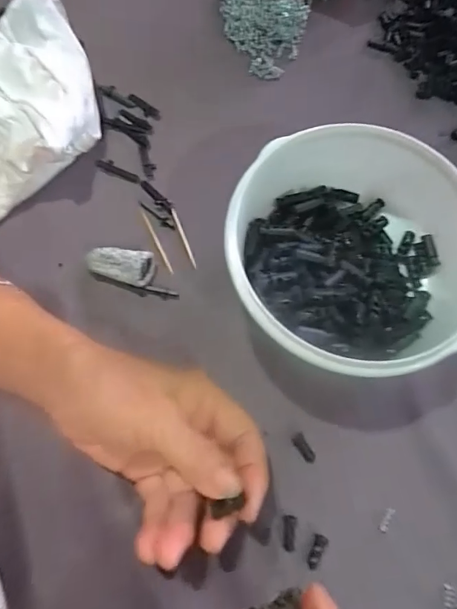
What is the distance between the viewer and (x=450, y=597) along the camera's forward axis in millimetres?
274

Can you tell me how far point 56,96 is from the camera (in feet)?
1.065

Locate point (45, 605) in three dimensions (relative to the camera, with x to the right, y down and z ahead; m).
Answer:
(-0.098, 0.160, 0.294)

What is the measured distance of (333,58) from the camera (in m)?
0.373

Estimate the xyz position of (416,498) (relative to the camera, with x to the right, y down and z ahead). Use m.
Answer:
(0.119, 0.116, 0.287)

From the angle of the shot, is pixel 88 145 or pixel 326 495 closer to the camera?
pixel 326 495

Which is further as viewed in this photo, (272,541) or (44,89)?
(44,89)

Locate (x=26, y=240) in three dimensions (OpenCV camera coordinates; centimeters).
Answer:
(-15.2, -5.4, 34.8)

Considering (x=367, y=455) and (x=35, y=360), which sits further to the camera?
(x=367, y=455)

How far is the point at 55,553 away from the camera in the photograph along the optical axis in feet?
0.982

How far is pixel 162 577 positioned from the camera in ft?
0.952

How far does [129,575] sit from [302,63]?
0.409 meters

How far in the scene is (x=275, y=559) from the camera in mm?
286

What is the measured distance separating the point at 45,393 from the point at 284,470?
0.497 feet

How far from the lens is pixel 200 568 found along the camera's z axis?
0.290m

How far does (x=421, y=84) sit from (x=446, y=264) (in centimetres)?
18.3

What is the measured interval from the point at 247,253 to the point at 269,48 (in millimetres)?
226

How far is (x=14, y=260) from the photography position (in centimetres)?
34.4

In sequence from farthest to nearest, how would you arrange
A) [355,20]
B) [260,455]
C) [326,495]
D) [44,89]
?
1. [355,20]
2. [44,89]
3. [326,495]
4. [260,455]

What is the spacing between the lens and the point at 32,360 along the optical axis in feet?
0.884

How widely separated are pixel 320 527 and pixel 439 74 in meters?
0.379

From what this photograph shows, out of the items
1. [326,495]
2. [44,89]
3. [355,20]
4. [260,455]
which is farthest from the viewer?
[355,20]

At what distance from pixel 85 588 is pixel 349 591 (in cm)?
14.9
